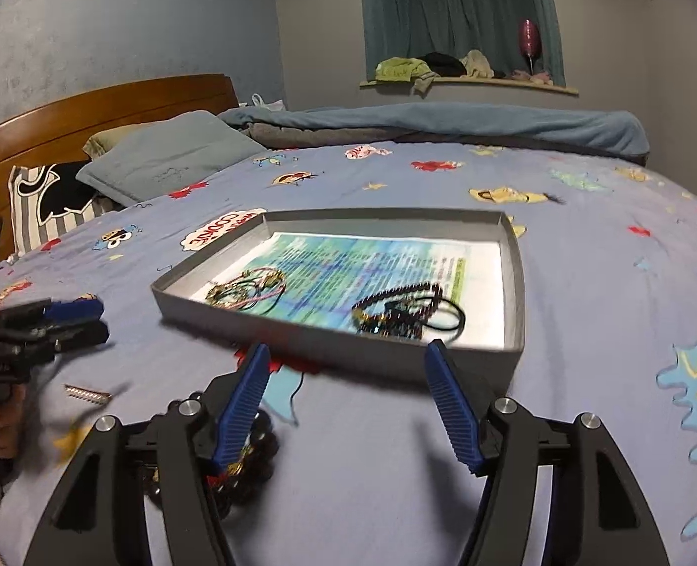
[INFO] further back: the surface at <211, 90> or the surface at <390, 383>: surface at <211, 90>
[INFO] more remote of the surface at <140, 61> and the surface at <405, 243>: surface at <140, 61>
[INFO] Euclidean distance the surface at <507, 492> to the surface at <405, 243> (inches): 11.0
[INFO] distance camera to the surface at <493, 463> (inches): 2.4
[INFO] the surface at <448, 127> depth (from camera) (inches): 36.9
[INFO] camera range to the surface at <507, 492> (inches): 1.8
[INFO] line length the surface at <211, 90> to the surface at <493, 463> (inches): 77.1
